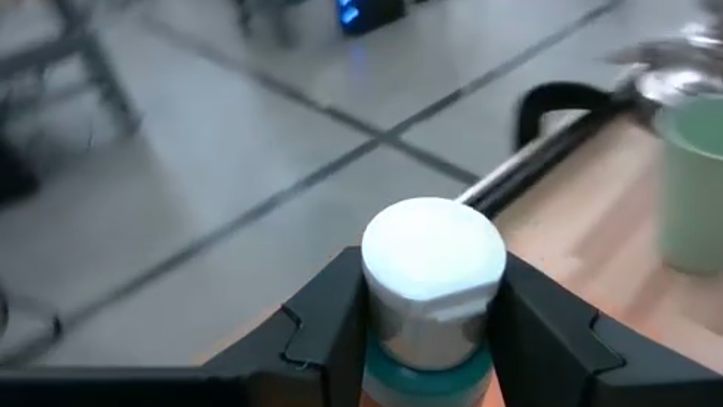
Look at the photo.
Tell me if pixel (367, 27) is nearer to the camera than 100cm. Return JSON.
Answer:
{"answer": false}
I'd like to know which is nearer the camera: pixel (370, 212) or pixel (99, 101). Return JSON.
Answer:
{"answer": "pixel (370, 212)"}
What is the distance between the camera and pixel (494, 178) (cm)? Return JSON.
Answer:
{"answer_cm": 44}
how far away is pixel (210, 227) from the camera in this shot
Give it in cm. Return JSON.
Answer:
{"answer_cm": 193}
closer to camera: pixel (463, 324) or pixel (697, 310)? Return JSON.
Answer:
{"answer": "pixel (463, 324)"}
